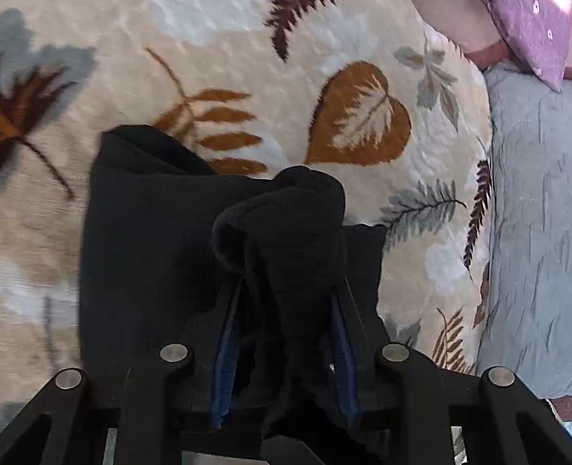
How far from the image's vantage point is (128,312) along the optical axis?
0.163 meters

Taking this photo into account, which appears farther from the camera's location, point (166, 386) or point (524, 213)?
point (524, 213)

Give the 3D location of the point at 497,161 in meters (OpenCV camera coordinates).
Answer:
(0.361, -0.112, 0.519)

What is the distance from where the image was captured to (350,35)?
0.315 metres

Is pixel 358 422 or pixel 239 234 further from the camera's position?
pixel 239 234

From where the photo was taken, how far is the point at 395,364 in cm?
7.6

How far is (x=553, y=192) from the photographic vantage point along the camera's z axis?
45.4 cm

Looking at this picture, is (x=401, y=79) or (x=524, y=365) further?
(x=524, y=365)

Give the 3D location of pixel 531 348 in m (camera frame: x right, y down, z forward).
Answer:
(0.383, 0.195, 0.443)

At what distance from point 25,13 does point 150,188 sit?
137mm

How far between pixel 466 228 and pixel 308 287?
0.433m

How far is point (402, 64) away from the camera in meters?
0.375

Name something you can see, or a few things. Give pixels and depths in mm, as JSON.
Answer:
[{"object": "purple cloth", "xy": [538, 28], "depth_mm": 389}, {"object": "grey cushion", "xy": [567, 242], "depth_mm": 441}]

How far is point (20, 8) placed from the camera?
133 millimetres

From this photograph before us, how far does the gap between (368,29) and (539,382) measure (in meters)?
0.575

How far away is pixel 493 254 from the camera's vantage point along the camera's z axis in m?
0.520

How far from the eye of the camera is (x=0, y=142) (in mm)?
138

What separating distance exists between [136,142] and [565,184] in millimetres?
603
